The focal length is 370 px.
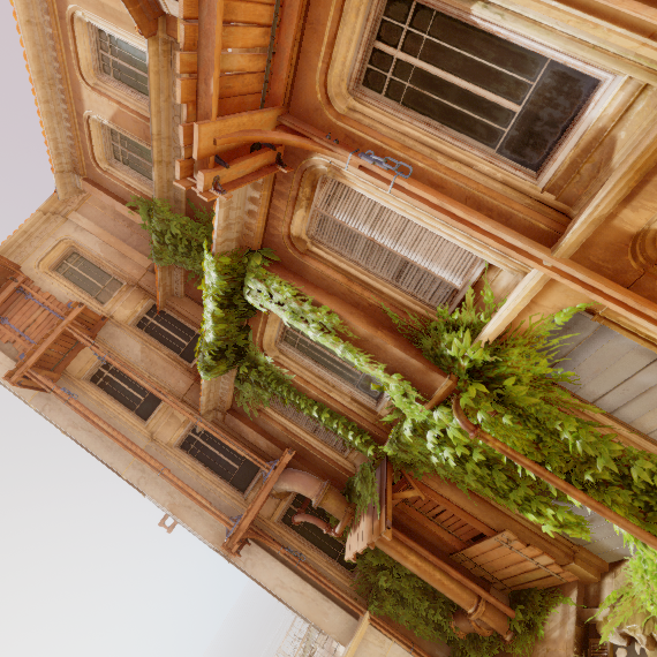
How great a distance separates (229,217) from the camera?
6079mm

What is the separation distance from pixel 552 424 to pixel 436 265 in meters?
2.97

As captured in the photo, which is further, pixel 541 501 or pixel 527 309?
pixel 541 501

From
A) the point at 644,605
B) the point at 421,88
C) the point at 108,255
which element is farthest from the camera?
the point at 108,255

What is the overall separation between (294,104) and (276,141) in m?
0.82

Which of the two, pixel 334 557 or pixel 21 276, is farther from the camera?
pixel 21 276

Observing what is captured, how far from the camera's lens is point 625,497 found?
539 centimetres

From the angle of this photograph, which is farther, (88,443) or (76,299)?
(76,299)

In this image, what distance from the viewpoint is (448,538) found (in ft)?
29.1

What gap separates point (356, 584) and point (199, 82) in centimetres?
1177

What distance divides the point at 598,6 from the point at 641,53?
1.86 feet

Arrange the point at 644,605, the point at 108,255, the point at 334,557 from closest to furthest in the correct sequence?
the point at 644,605 < the point at 334,557 < the point at 108,255

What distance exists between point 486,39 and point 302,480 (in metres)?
8.84

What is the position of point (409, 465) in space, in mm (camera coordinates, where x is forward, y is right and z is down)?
(7714, 1703, 2859)

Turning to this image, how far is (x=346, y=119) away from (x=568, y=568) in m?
9.07

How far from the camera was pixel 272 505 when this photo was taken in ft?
35.4

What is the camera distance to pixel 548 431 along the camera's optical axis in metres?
5.61

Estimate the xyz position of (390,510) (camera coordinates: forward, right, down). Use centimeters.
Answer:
(723, 121, 356)

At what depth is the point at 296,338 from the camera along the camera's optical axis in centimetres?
819

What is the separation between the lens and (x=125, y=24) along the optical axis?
802 cm

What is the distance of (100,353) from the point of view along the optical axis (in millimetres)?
10441

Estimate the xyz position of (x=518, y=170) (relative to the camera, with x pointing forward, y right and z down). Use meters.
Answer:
(4.45, 2.28, -1.90)

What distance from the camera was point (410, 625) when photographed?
9.55m
